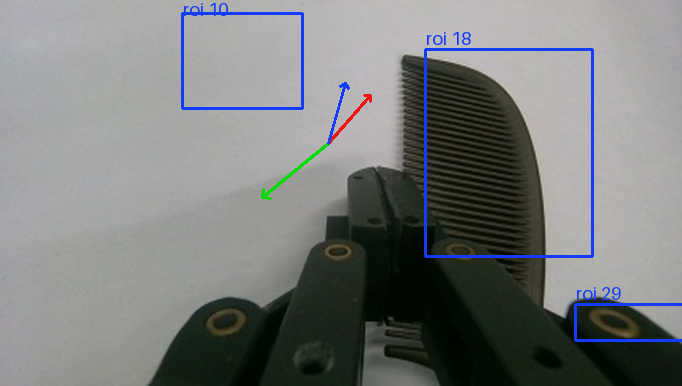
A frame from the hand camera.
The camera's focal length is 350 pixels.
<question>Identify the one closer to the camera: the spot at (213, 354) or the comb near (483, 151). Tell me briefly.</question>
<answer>the spot at (213, 354)</answer>
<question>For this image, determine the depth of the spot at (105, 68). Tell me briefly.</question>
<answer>Looks like 10.6 cm.</answer>
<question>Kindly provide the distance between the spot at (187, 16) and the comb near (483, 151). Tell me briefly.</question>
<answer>It comes to 11.0 cm.</answer>
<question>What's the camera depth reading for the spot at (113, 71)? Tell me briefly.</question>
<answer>I'd estimate 10.6 cm.</answer>
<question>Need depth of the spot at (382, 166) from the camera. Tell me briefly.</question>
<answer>Somewhere near 10.9 cm.</answer>
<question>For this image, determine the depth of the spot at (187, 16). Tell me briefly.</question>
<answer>Somewhere near 11.8 cm.</answer>
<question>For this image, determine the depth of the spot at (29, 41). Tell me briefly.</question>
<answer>It's roughly 10.3 cm from the lens.</answer>
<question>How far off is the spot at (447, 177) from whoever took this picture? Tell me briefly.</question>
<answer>Approximately 11.0 cm.</answer>
